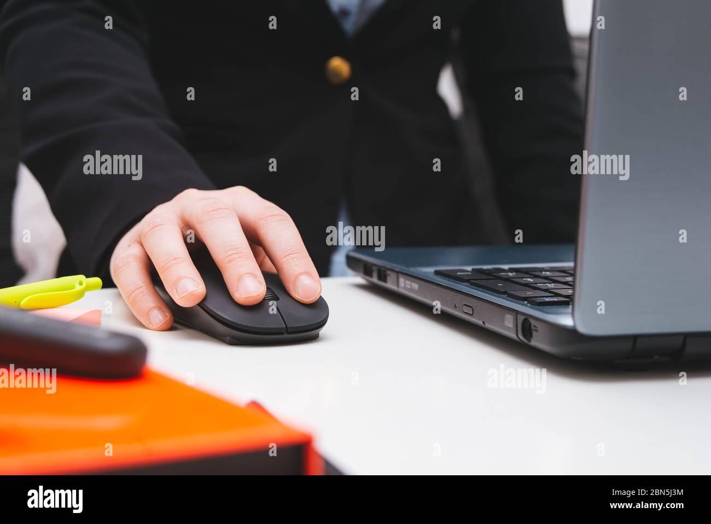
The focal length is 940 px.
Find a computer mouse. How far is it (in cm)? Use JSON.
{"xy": [248, 318], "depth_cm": 46.2}
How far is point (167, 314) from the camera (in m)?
0.49
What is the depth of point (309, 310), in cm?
47.6
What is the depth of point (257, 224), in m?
0.51
